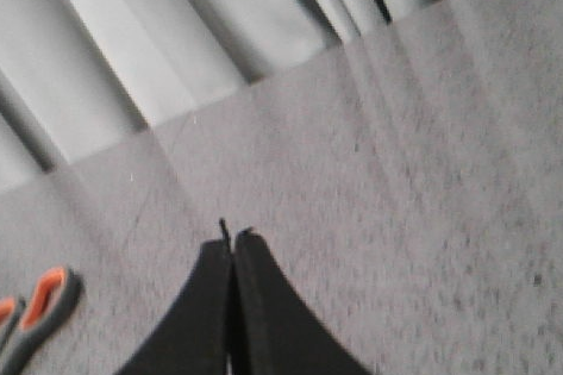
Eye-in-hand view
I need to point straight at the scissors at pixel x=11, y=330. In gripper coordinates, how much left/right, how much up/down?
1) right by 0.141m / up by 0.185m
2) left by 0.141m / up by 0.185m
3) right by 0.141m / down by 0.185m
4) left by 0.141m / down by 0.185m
4
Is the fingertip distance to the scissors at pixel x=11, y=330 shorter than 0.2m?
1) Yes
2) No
2
